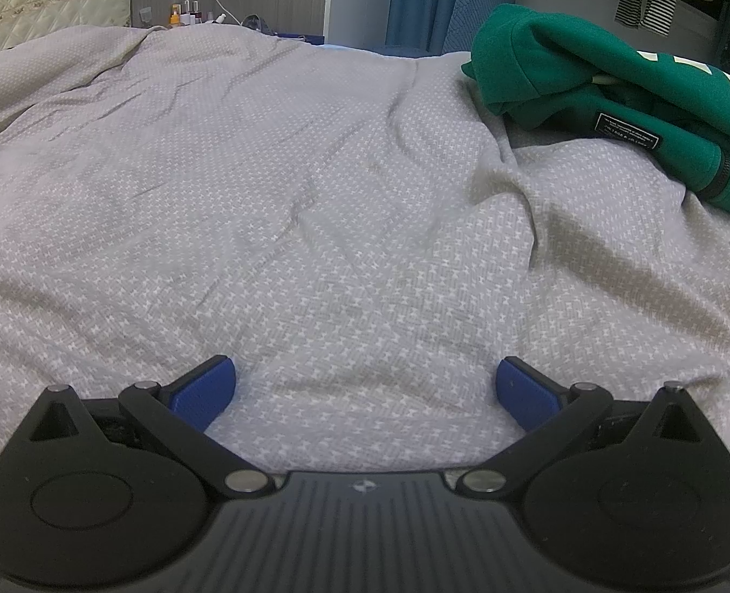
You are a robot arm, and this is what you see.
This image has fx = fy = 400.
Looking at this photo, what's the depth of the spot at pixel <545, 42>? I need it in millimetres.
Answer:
248
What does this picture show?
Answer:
A black gripper with blue-padded fingers faces a bed-like surface covered in grey patterned fabric, with a green garment lying at the upper right and small bottles in the background.
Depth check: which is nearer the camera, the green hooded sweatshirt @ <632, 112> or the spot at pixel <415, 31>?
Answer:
green hooded sweatshirt @ <632, 112>
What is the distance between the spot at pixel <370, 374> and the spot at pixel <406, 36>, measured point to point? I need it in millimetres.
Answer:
2175
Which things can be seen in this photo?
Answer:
Grey patterned fabric, green garment, gripper fingers, small bottles, blue curtain
